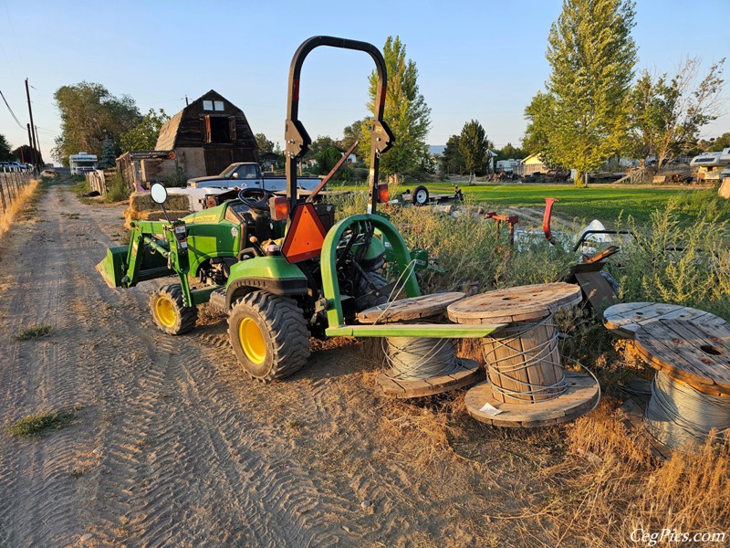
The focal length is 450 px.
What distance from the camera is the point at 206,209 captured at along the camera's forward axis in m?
5.60

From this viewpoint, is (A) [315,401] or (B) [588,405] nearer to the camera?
(B) [588,405]

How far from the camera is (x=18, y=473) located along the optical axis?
2934 mm

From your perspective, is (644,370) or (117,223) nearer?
(644,370)

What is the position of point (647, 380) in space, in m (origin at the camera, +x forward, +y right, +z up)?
(3.55, 2.22, -0.84)

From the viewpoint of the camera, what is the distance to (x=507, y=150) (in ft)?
261

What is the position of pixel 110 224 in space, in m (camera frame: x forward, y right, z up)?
(15.34, -8.65, 1.69)

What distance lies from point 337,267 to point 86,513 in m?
2.60

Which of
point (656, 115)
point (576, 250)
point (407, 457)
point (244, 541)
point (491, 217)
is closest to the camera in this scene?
point (244, 541)

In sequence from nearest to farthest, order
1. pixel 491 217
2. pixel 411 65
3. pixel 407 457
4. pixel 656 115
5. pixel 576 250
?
pixel 407 457
pixel 576 250
pixel 491 217
pixel 411 65
pixel 656 115

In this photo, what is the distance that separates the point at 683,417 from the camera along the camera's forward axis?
2.74 m

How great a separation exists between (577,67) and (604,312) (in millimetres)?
35211

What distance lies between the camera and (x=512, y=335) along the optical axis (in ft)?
9.31

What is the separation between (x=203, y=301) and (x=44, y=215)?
17409mm

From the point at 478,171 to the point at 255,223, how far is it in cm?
4657

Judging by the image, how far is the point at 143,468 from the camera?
2.95 metres

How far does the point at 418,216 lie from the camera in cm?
805

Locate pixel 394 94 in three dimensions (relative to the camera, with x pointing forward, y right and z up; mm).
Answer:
(29859, 1965, 11880)

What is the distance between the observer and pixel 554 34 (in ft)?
107

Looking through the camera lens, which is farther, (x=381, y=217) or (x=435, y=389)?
(x=381, y=217)

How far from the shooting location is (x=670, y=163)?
43.3 metres

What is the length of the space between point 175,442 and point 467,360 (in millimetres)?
2308

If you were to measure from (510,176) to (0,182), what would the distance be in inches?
1682
